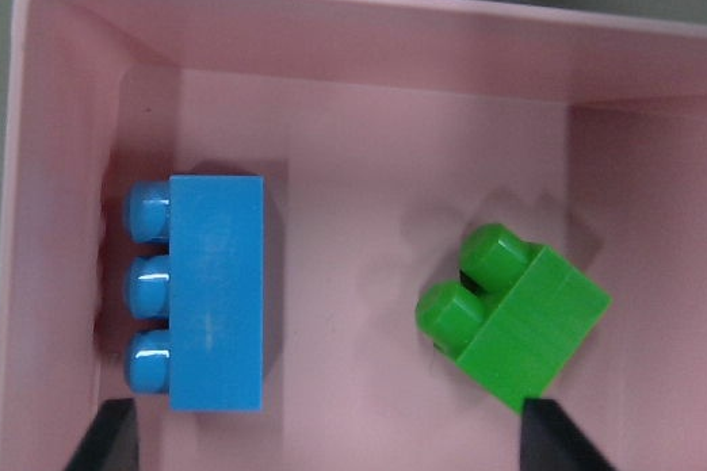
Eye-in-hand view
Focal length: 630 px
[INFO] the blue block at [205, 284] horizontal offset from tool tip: 4.6 centimetres left
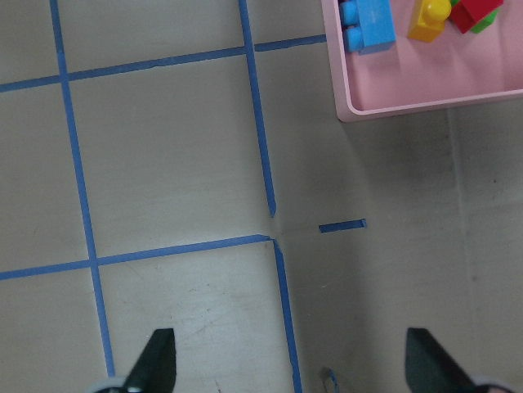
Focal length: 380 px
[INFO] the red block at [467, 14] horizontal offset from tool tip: 21.5 centimetres right
